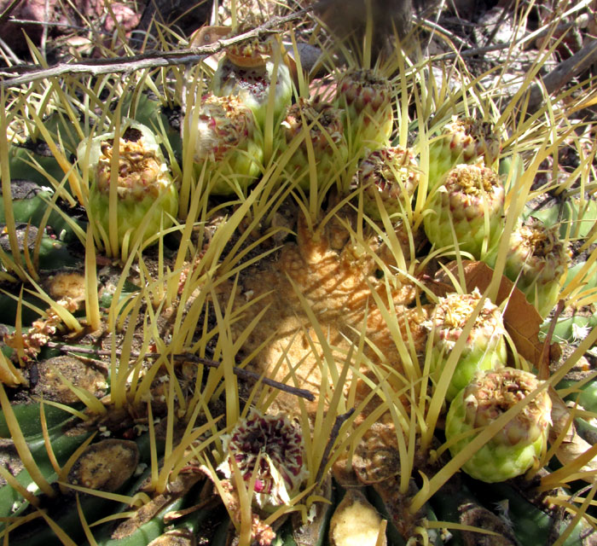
the thin brown stick @ [194, 359] z distance from camera (mm)	263
pixel [276, 200] camera range (mm)	326
range to the purple dried flower (mm)	241
